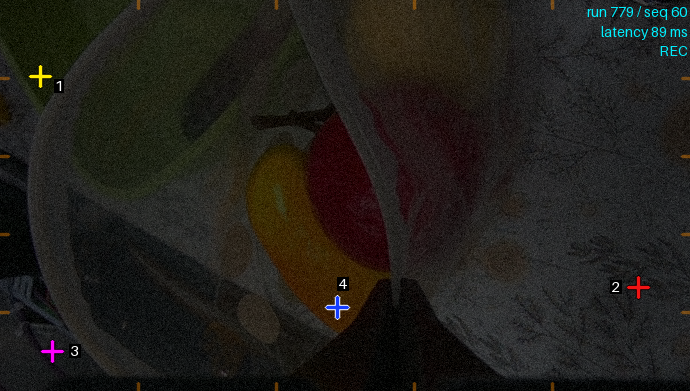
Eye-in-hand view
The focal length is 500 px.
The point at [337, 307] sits 24.4 cm from the camera.
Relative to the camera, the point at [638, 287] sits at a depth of 28.8 cm.
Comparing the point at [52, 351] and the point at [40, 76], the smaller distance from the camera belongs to the point at [40, 76].
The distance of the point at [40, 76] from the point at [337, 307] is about 33.9 cm.
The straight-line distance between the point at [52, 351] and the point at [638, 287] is 57.1 cm.
